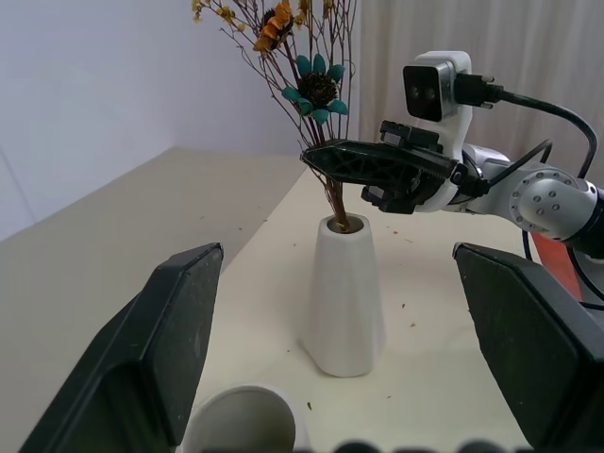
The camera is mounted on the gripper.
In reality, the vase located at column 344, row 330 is 0.058 metres wide.
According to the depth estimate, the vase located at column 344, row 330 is 0.311 metres from the camera.
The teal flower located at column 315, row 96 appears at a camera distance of 0.217 metres.
